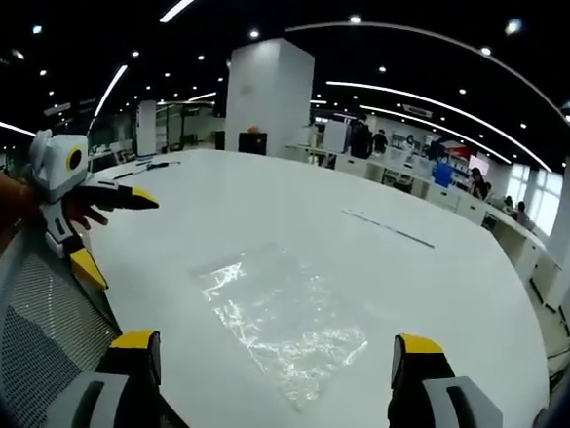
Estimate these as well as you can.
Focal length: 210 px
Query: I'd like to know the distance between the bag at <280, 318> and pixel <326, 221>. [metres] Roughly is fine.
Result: 0.32 metres.
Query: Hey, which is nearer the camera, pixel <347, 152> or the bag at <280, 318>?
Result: The bag at <280, 318>.
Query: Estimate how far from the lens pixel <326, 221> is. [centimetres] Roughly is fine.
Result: 51 centimetres.
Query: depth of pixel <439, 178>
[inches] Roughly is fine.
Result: 82 inches.
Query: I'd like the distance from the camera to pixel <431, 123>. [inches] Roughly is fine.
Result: 186 inches.
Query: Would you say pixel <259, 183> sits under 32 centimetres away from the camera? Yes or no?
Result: No.
